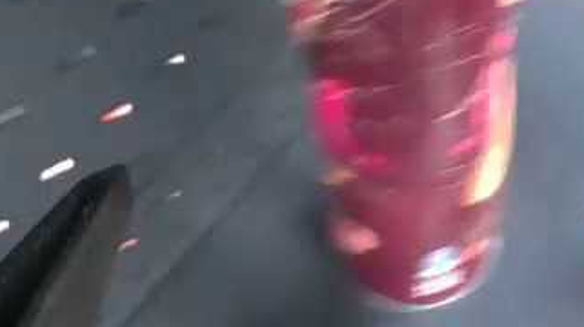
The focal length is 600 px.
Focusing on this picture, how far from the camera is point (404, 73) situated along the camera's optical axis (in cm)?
14.7

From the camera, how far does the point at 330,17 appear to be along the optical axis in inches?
5.55

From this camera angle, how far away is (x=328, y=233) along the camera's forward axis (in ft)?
0.87

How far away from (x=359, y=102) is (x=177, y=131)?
3.62 inches

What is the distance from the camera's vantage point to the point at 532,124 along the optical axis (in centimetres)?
28.9

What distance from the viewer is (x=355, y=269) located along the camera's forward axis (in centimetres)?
23.4

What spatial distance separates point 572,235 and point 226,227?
0.495 ft

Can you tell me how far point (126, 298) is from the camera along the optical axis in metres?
0.24

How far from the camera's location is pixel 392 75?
148 mm

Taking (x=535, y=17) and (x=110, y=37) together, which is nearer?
(x=110, y=37)

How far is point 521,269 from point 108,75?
6.89 inches

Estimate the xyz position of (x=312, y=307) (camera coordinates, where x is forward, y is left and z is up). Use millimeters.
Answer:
(244, -9, -60)

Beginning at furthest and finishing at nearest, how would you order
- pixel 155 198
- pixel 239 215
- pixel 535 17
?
pixel 535 17, pixel 239 215, pixel 155 198

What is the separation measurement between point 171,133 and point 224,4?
5.0 centimetres

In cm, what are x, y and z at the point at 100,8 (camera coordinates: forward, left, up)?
(18.5, 5.6, 4.6)

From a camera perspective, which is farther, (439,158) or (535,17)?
(535,17)

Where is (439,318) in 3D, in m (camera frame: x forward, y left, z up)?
(0.233, -0.060, -0.062)

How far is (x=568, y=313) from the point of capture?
0.745ft

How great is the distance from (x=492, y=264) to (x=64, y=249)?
193 millimetres

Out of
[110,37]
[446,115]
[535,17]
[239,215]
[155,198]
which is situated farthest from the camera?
[535,17]

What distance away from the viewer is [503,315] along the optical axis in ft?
0.76

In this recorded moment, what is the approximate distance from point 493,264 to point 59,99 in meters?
0.18
